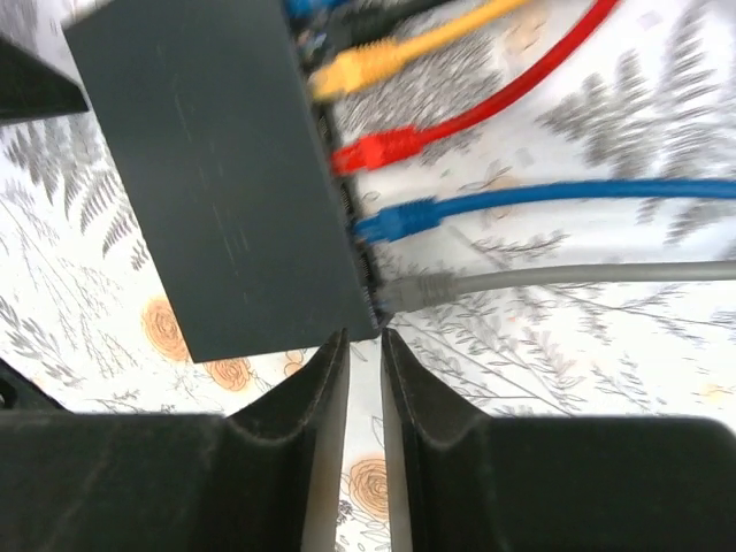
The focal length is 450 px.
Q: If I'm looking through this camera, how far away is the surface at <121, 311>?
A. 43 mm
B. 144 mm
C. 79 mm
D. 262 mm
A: D.
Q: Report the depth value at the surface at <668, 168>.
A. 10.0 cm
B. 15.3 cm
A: B.
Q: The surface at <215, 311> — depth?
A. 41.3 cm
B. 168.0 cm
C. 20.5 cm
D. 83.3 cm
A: C.
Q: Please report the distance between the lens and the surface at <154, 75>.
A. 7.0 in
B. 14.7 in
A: A.
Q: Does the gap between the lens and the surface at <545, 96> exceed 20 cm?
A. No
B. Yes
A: A.
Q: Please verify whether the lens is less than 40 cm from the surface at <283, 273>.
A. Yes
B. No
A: A.
